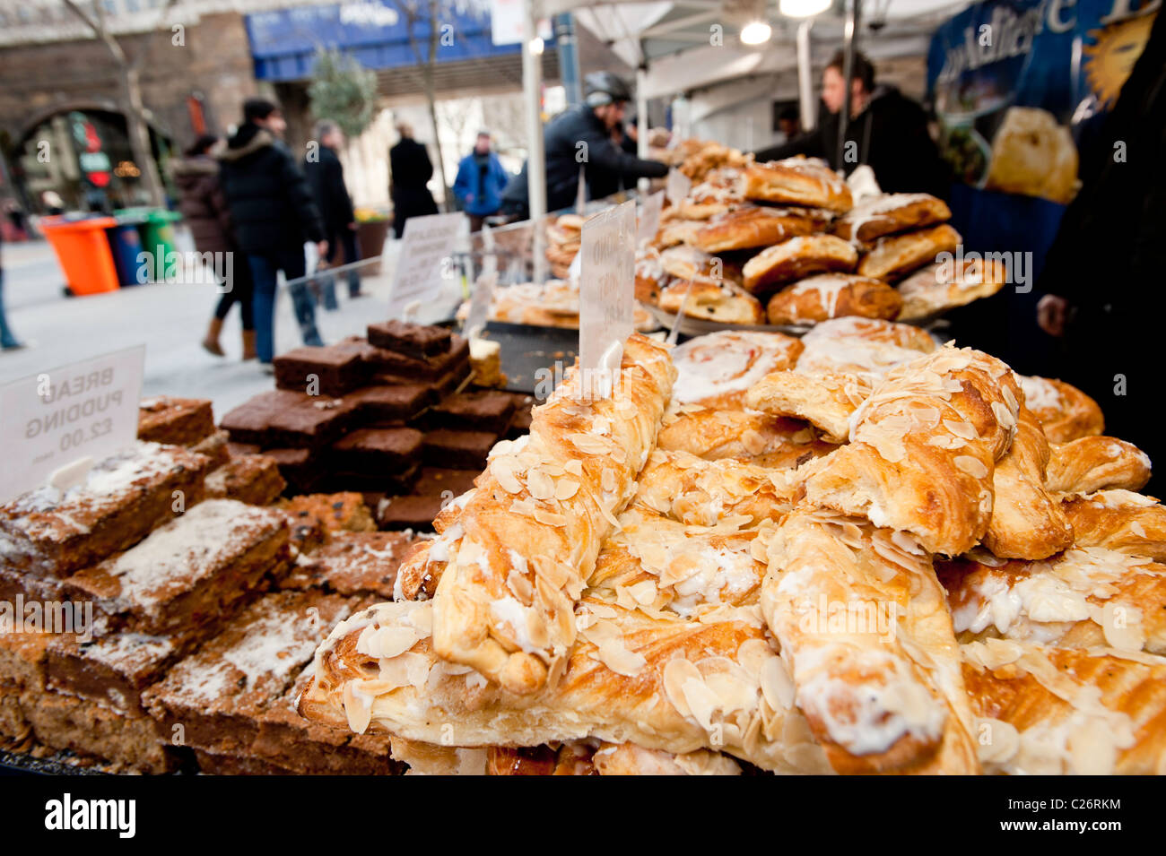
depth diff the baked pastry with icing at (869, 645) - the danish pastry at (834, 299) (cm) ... -49.8
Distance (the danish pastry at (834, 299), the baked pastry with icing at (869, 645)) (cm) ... 56.5
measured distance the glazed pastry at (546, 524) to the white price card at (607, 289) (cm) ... 21.2
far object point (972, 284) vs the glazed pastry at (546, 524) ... point (972, 284)
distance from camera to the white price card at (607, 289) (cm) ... 53.9
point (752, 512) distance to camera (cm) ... 44.7
